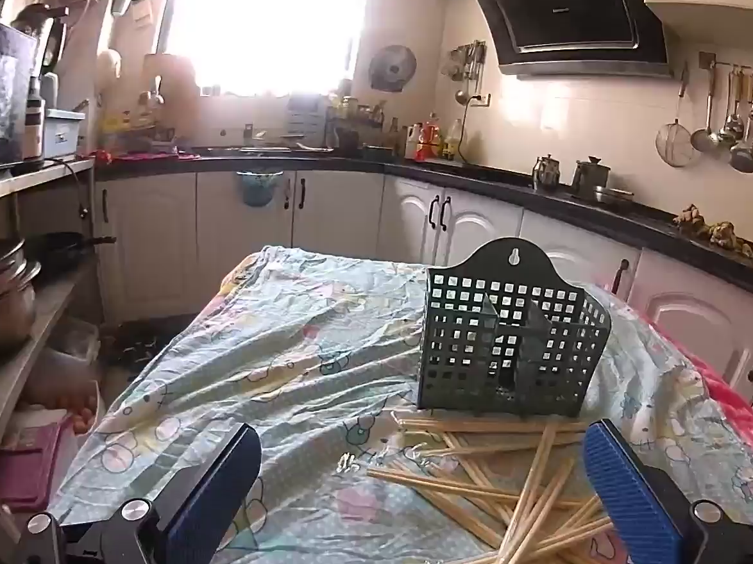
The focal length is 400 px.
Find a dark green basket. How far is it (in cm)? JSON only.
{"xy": [514, 340], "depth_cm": 36.6}
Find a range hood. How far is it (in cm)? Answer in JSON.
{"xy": [564, 8], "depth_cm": 111.8}
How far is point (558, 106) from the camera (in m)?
1.491
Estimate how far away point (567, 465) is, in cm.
31.7
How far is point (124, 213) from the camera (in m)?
1.153
